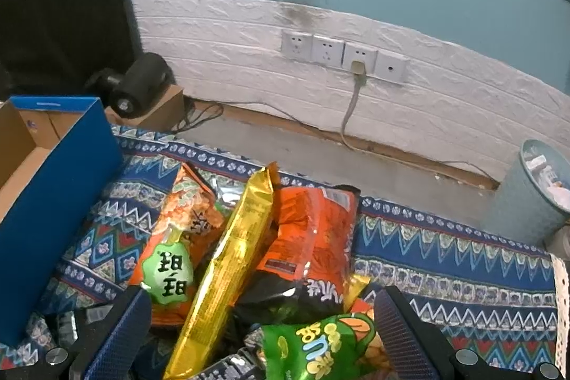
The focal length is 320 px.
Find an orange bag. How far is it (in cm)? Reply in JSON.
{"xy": [190, 241], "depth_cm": 29.1}
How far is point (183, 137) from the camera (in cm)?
101.2
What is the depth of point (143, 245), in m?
0.345
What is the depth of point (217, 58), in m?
0.906
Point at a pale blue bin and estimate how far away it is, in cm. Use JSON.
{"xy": [539, 191], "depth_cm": 52.9}
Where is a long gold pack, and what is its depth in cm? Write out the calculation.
Position in the image: (224, 269)
Edge pixels: (205, 268), (244, 287)
Size in pixels = sqrt((244 - 205)^2 + (287 - 268)^2) = 43 px
Real size ≈ 3.6 cm
Depth = focal length * real size / size in pixels = 320 * 3.6 / 43 = 26.8 cm
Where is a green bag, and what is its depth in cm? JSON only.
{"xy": [319, 360], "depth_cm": 21.5}
